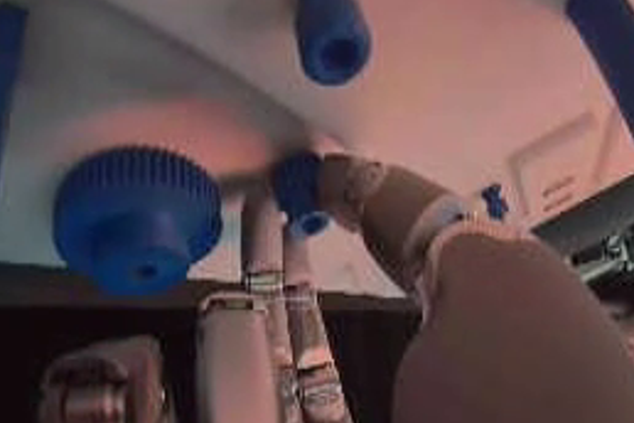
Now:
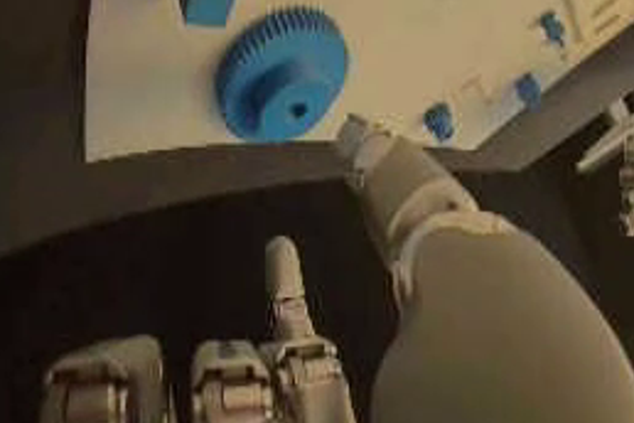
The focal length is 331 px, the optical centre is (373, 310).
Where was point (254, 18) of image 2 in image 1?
[93, 153]
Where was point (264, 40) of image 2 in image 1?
[99, 188]
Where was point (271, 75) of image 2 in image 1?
[113, 224]
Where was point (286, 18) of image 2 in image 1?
[133, 161]
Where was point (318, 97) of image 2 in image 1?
[171, 262]
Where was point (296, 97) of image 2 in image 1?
[143, 258]
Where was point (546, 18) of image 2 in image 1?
[489, 192]
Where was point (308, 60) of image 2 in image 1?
[161, 216]
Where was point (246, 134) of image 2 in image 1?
[91, 282]
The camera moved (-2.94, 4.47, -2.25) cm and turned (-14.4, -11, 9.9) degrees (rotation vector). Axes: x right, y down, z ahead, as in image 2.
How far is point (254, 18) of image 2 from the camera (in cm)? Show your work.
Match in image 1: (93, 153)
Lens distortion: too large to triangulate
Estimated depth ≈ 10.0 cm
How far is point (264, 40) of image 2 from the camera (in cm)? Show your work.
Match in image 1: (99, 188)
Lens distortion: too large to triangulate
Estimated depth ≈ 10.3 cm
